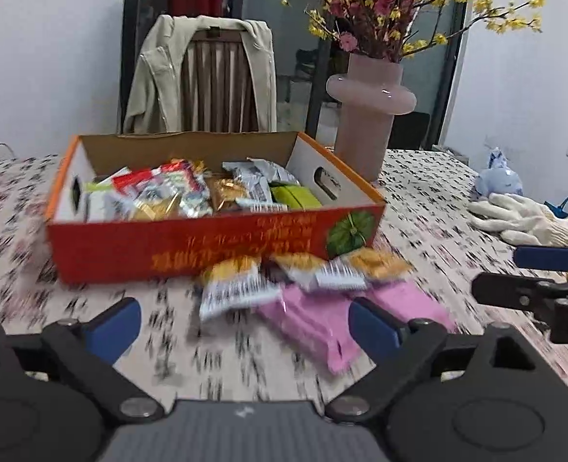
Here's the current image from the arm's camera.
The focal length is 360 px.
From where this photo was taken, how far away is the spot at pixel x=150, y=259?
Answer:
28.3 centimeters.
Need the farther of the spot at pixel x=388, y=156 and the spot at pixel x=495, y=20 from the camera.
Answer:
The spot at pixel x=388, y=156.
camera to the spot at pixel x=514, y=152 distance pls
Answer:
228.2 centimeters.
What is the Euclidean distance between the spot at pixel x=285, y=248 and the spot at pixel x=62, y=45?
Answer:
158.7 centimeters.
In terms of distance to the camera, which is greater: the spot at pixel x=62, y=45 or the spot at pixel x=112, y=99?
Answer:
The spot at pixel x=112, y=99.
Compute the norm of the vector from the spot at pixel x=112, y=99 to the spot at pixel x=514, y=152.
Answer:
267.9 centimeters.
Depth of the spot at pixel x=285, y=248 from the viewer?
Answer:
33.1 centimeters.
